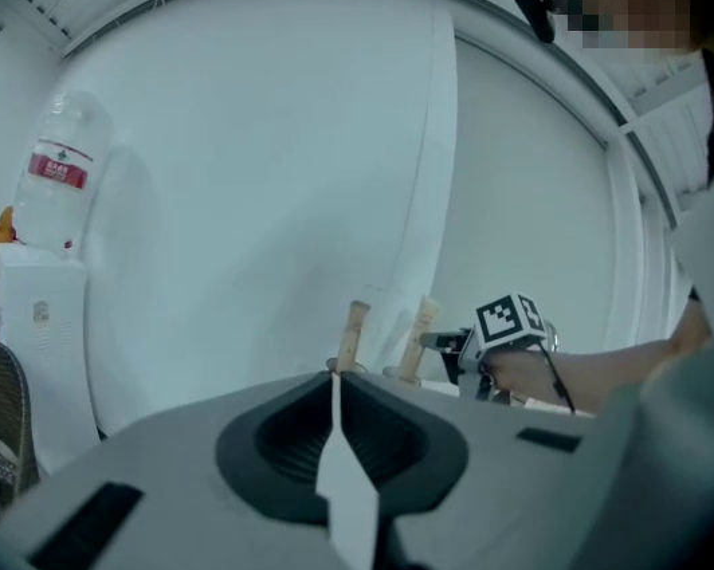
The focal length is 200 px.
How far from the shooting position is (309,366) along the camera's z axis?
1.437 ft

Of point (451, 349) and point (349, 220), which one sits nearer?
point (451, 349)

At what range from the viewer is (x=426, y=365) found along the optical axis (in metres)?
0.633

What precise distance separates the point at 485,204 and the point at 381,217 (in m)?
0.489

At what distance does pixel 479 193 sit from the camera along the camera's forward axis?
0.651 m

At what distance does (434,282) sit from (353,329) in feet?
1.227

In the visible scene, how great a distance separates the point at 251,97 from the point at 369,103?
33.9cm

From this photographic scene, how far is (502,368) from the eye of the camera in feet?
0.764

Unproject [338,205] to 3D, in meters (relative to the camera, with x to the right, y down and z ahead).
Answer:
(-0.039, -0.179, 0.433)

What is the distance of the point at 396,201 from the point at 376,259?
0.479 feet

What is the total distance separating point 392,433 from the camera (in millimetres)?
70

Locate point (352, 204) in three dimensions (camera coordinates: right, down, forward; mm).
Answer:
(-9, -183, 437)

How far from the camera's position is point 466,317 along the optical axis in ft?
2.147

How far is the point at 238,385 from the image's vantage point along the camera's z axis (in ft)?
1.384

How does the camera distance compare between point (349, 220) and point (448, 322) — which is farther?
point (448, 322)

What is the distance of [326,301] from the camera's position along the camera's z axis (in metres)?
0.438

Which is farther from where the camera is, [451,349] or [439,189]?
[439,189]

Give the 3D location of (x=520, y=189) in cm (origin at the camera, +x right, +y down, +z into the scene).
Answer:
(69.2, -38.5, 68.0)

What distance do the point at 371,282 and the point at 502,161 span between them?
31.37 inches

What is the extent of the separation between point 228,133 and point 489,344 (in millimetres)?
714

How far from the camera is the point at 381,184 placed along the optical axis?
0.443 metres
